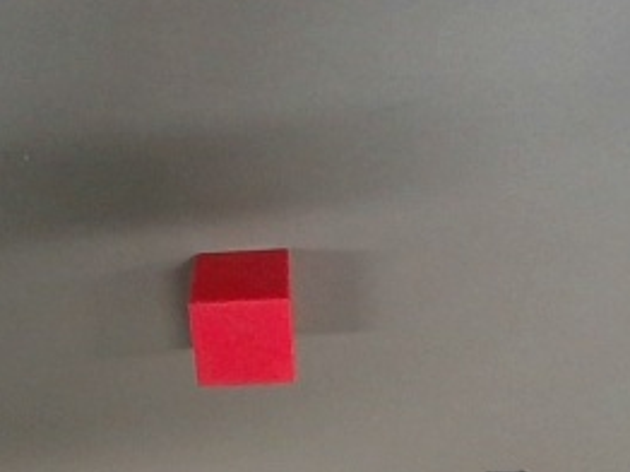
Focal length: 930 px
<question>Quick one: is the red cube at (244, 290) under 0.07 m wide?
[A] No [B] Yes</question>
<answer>[B] Yes</answer>
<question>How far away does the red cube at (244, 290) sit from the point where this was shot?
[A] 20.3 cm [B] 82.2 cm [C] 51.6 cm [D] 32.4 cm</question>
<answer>[D] 32.4 cm</answer>
